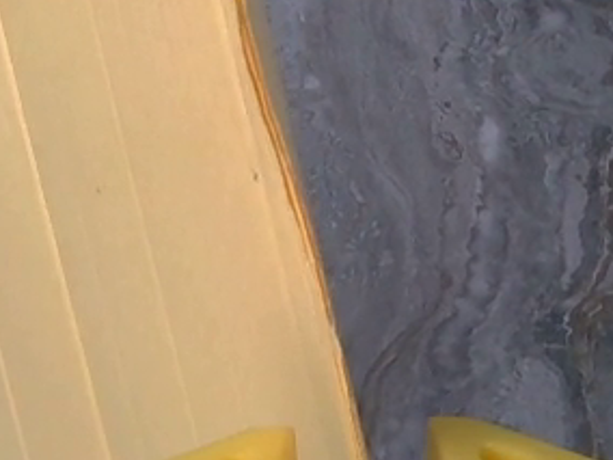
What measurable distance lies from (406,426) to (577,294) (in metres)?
0.120

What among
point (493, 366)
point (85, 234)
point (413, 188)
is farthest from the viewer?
point (413, 188)

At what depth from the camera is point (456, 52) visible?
53.4cm

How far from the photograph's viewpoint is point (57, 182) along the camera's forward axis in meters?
0.176

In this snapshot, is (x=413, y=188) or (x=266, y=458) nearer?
(x=266, y=458)

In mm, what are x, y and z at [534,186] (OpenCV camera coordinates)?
(133, -25, 487)

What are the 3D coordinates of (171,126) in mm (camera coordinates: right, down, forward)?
(-22, -17, 138)

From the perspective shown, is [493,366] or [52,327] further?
[493,366]

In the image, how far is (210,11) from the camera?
120mm

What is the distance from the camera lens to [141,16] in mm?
136

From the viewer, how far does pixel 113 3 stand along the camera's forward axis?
0.142m

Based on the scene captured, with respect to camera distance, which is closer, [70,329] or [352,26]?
[70,329]

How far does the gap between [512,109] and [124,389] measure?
15.44 inches

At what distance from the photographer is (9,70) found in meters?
0.181

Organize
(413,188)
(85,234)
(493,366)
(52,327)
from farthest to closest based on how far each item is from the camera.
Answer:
(413,188) > (493,366) > (52,327) > (85,234)

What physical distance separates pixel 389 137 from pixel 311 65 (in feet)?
0.233

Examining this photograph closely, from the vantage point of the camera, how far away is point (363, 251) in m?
0.467

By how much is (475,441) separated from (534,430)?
358mm

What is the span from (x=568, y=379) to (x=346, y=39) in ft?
0.815

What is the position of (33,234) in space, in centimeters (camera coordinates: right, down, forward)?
(-6.0, 0.1, 19.0)

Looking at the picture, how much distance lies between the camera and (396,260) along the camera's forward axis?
0.464 metres

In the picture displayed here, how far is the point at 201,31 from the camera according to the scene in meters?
0.124
